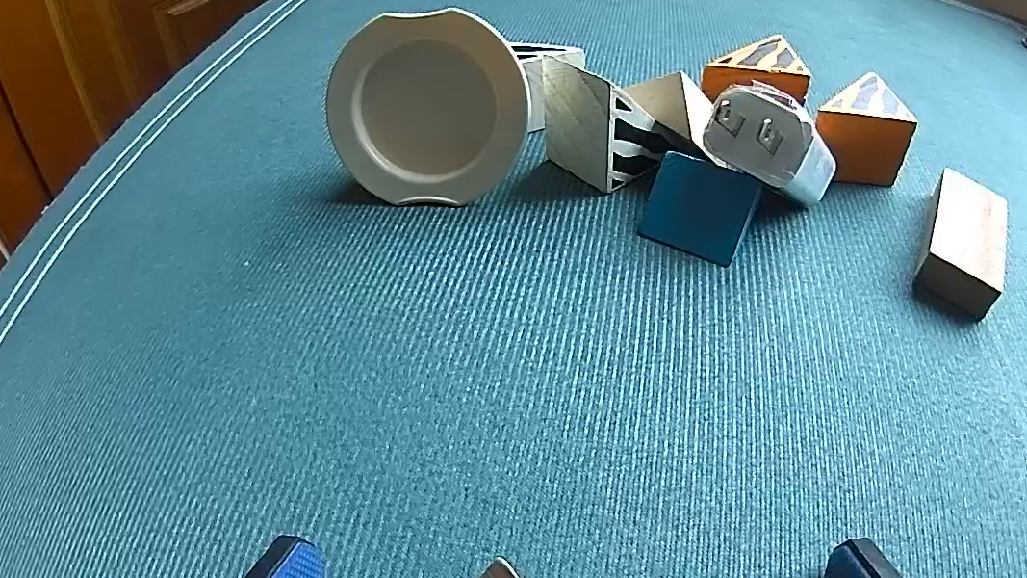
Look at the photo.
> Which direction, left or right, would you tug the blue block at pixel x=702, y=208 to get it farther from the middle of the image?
right
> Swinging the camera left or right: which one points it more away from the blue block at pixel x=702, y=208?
left
